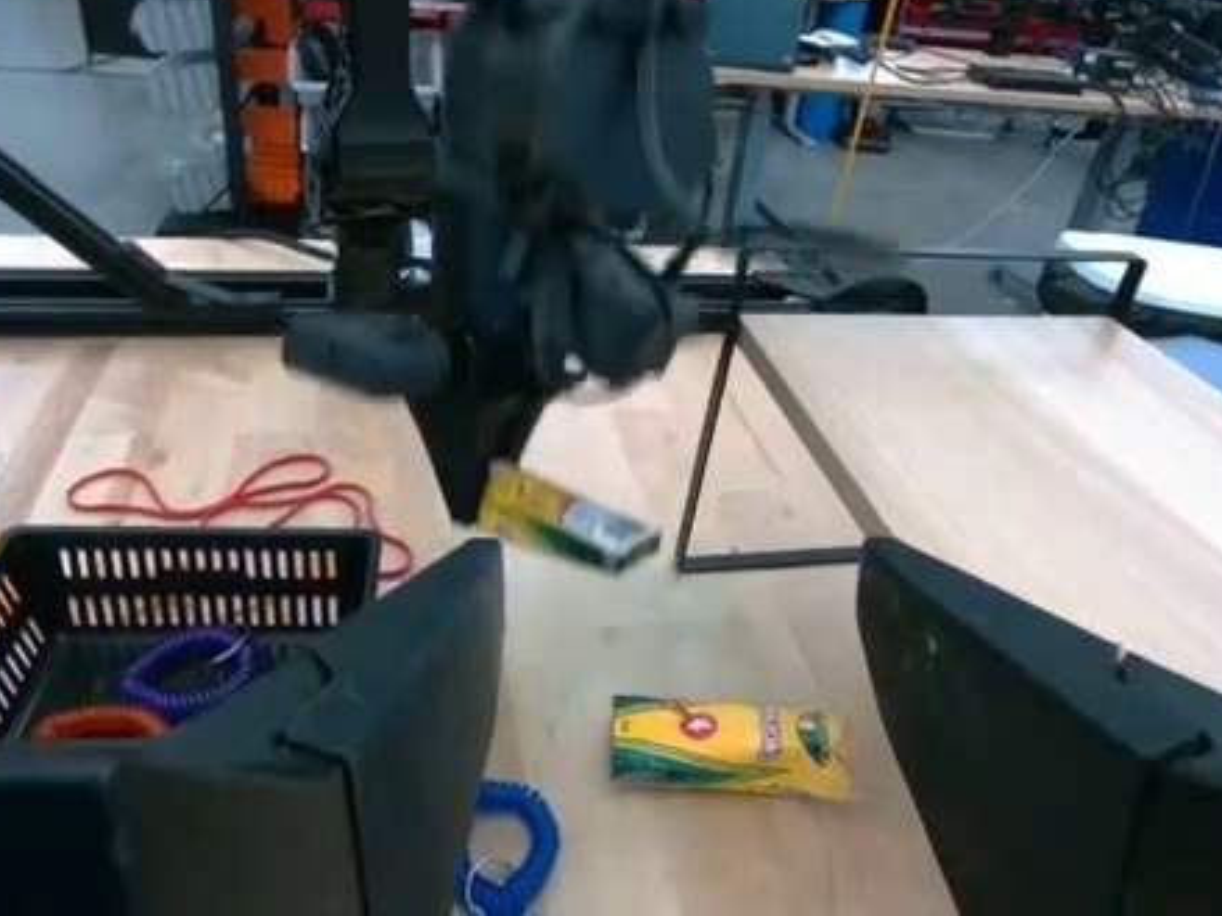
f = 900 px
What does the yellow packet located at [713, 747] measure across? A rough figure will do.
Just about 33 millimeters.
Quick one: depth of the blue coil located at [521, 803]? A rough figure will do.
Roughly 343 millimeters from the viewpoint.
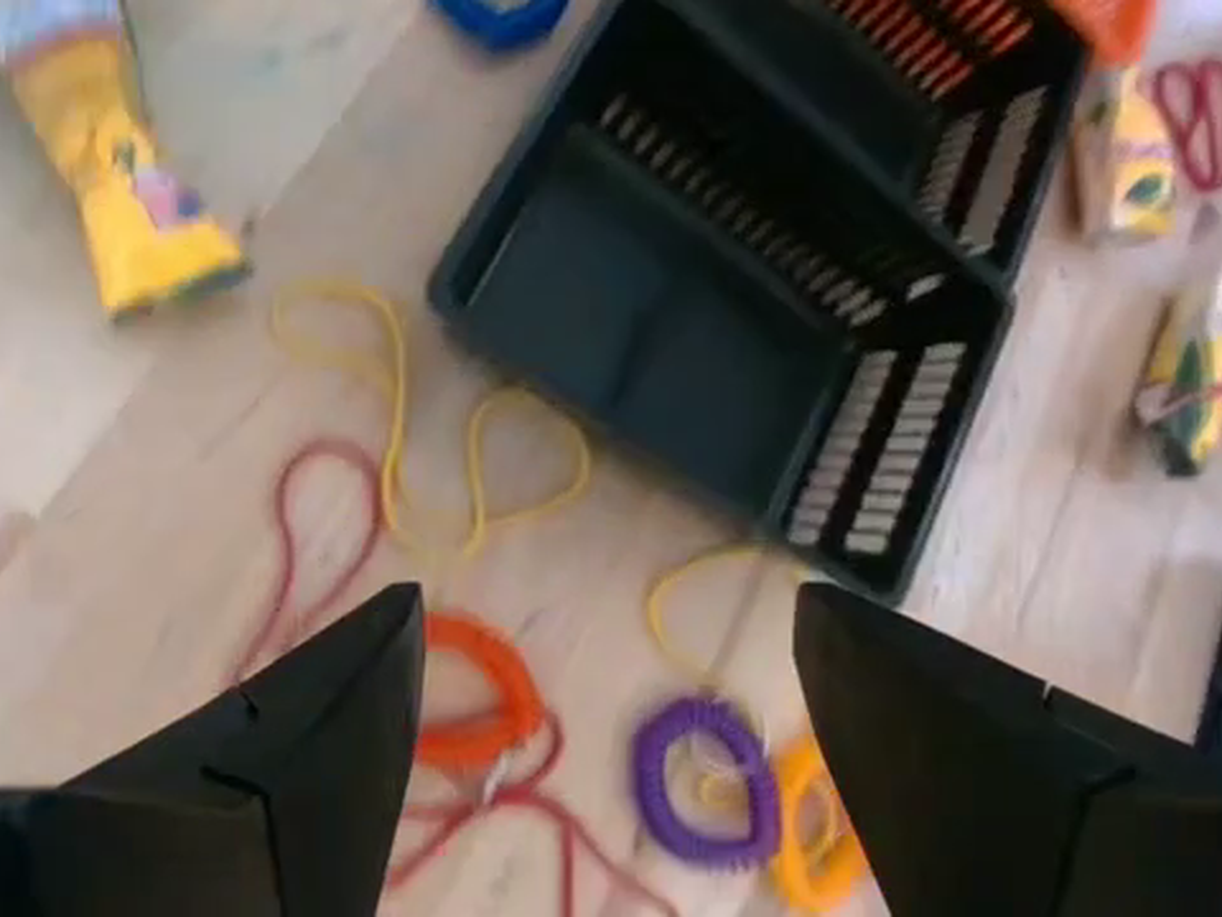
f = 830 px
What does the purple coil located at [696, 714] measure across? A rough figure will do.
Just about 43 millimeters.
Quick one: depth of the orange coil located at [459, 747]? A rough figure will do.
Roughly 228 millimeters from the viewpoint.
